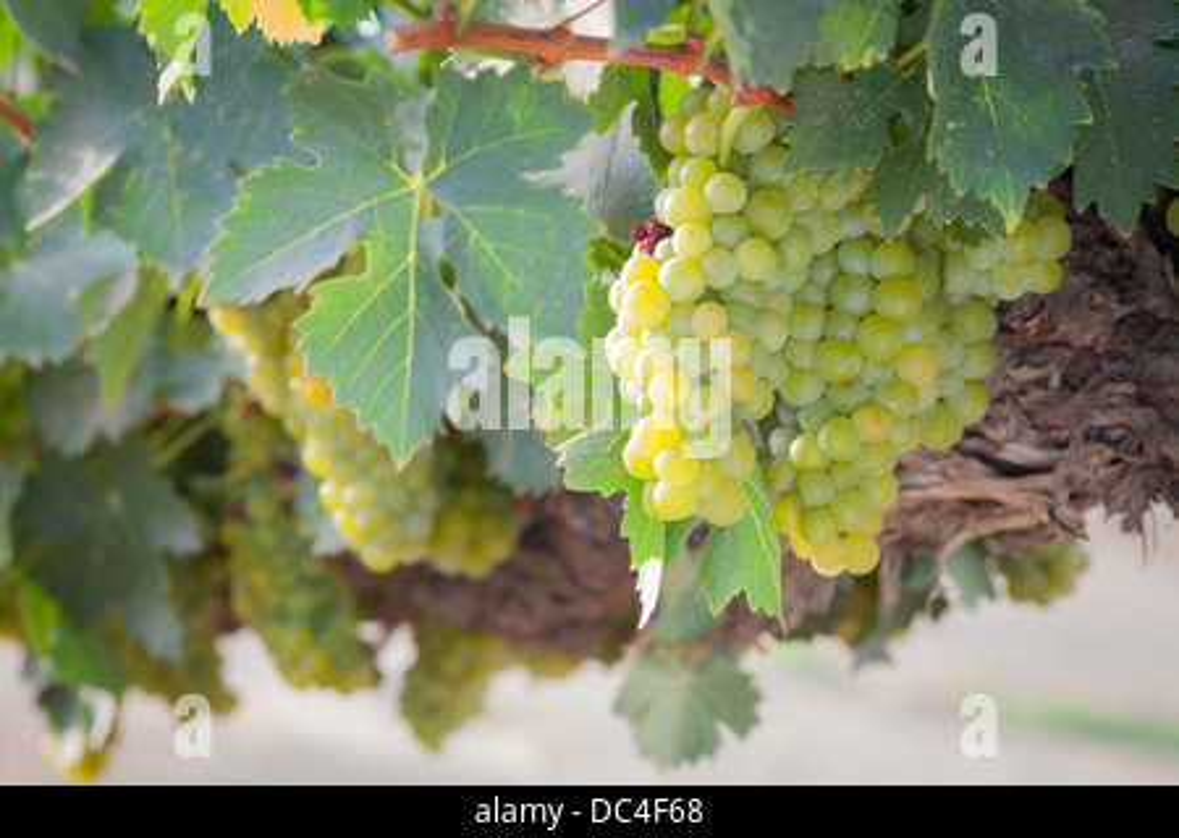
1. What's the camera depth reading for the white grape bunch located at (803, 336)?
63.6 centimeters.
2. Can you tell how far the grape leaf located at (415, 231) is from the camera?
66.5 centimeters.
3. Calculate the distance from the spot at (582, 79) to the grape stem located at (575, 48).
9.8 centimeters.
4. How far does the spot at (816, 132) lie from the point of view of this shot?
60.6 centimeters.
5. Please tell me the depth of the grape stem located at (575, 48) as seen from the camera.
58.2 centimeters.
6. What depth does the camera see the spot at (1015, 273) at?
65.4 centimeters.
